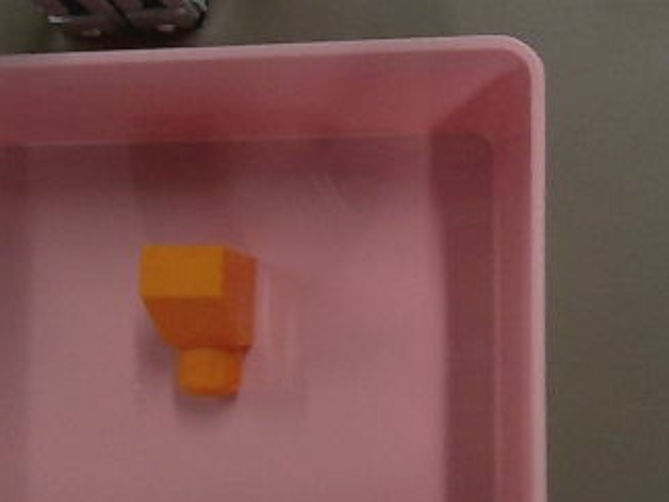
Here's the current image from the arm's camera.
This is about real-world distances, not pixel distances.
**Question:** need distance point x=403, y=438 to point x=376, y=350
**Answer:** 3.8 centimeters

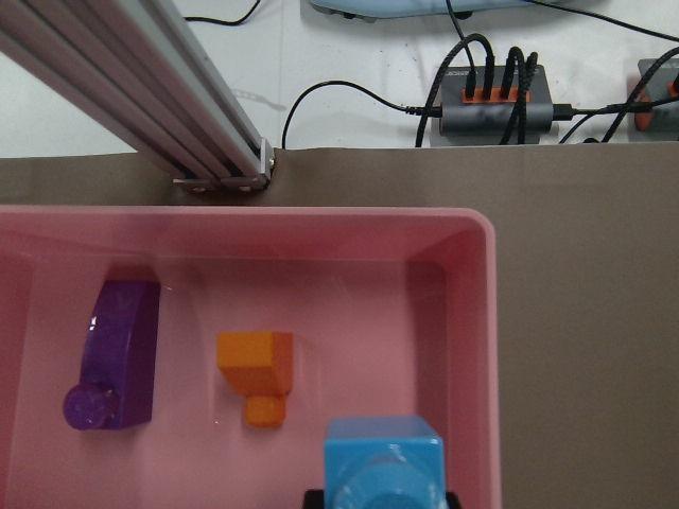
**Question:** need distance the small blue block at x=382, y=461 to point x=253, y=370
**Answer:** 14.5 centimeters

